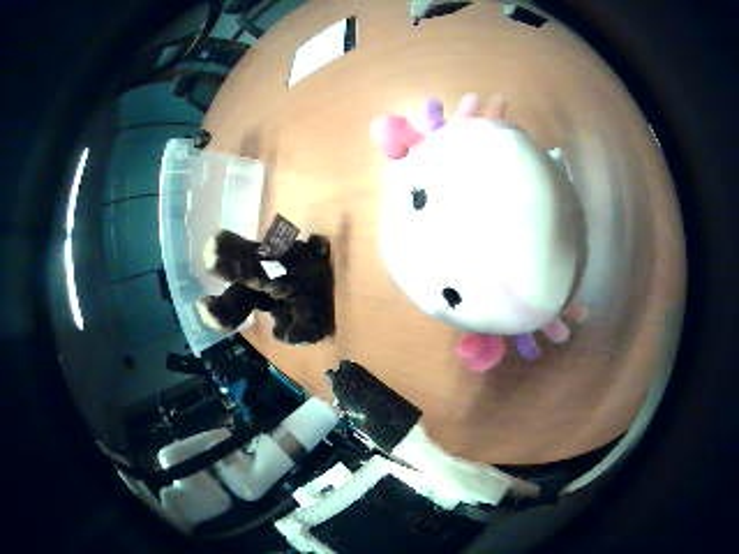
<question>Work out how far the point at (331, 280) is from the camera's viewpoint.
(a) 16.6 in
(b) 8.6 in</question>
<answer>(b)</answer>
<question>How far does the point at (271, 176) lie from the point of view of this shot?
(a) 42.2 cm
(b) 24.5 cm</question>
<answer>(b)</answer>
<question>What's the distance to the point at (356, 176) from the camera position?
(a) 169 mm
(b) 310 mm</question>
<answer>(a)</answer>
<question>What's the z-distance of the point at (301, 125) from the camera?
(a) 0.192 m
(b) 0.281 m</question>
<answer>(a)</answer>
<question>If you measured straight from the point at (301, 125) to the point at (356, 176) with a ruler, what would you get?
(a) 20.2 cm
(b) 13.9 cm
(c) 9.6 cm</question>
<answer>(b)</answer>
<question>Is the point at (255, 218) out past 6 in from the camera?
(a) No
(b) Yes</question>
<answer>(b)</answer>
